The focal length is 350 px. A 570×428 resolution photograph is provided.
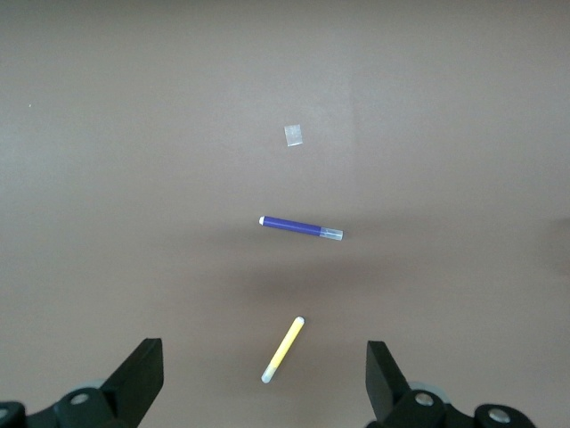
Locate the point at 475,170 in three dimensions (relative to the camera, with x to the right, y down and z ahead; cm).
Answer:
(28.5, -7.2, 52.1)

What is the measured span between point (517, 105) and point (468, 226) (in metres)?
0.189

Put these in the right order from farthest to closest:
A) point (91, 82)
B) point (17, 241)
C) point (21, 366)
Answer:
point (21, 366) > point (17, 241) > point (91, 82)

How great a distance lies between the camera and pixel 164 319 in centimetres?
59.1

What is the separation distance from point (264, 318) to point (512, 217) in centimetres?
42.5

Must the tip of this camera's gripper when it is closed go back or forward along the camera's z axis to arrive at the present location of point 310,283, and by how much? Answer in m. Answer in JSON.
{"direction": "forward", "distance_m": 0.402}

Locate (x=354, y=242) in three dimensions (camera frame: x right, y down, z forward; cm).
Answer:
(10.7, 3.8, 55.0)

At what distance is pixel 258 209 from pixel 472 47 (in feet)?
1.291

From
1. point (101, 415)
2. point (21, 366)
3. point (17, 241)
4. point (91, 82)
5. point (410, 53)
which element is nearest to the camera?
point (101, 415)

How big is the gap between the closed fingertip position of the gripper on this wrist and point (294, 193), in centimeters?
39.2

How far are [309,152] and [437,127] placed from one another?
0.640ft

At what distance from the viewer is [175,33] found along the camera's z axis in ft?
1.679

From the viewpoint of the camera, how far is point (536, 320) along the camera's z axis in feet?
1.820

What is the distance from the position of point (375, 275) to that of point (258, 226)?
204mm

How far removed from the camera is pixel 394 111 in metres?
0.513

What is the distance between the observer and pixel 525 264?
0.541m

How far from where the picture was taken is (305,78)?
0.513 meters

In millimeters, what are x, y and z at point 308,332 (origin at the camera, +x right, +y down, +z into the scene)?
(35, 192, 580)

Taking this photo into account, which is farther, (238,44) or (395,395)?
(238,44)

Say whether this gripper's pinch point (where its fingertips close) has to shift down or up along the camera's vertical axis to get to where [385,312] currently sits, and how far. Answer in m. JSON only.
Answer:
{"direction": "down", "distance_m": 0.093}

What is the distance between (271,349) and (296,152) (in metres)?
0.335

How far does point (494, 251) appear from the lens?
0.540m

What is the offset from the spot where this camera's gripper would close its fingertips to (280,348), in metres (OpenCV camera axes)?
(-0.003, 0.157, 0.415)

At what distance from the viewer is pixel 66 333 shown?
23.87 inches

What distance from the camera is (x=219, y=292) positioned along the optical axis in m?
0.577

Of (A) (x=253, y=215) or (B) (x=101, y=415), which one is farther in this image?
(A) (x=253, y=215)

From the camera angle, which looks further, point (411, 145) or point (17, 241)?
point (17, 241)
